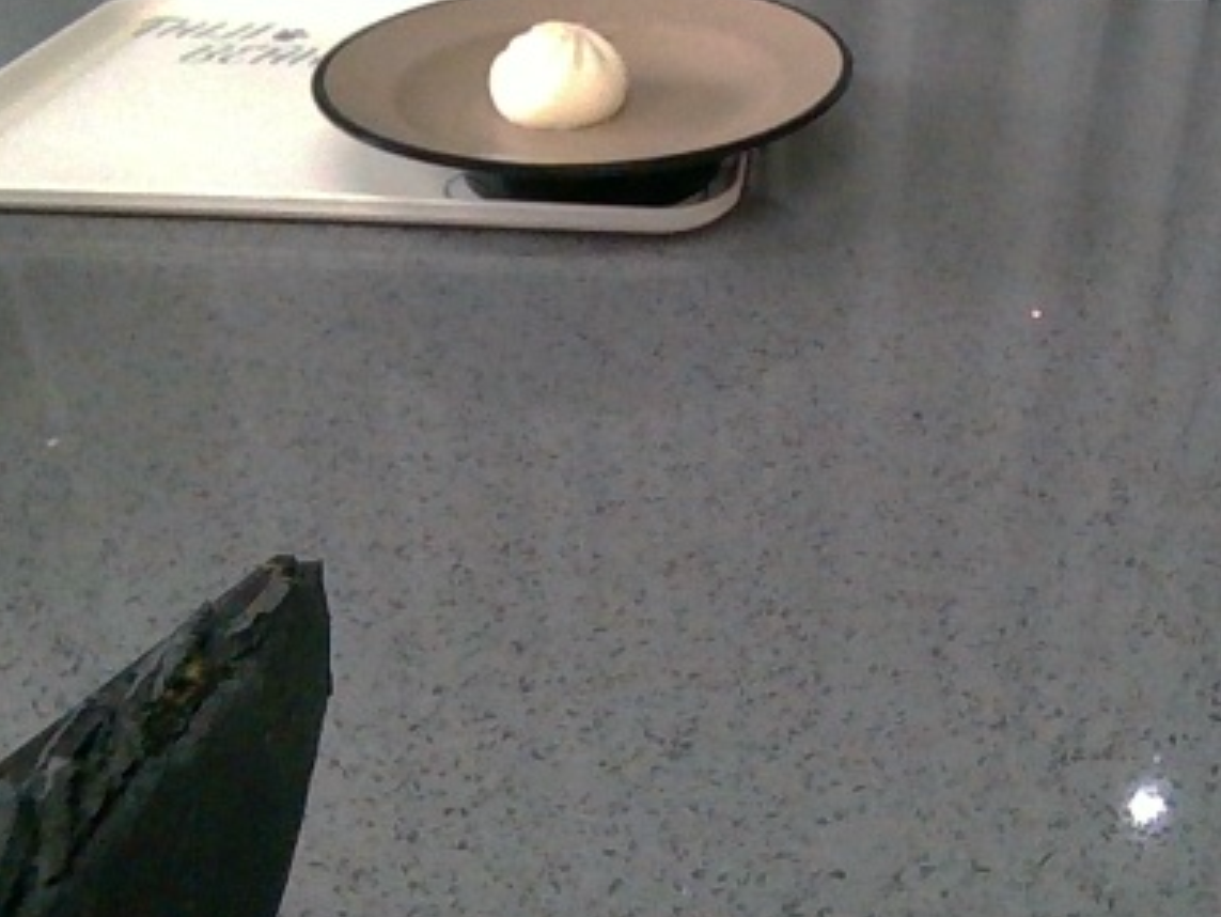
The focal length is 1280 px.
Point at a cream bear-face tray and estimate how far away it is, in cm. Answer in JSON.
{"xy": [161, 104], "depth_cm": 62.7}
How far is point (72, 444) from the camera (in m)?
0.394
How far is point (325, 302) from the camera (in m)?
0.468
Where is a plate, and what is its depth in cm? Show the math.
Pixel: (732, 68)
Edge pixels: (323, 107), (846, 56)
Apparent size = sqrt((846 - 323)^2 + (107 - 56)^2) = 525 px
Physical size: about 21.6 cm
Depth = focal length * physical size / apparent size = 1280 * 21.6 / 525 = 52.7 cm
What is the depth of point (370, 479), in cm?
37.8
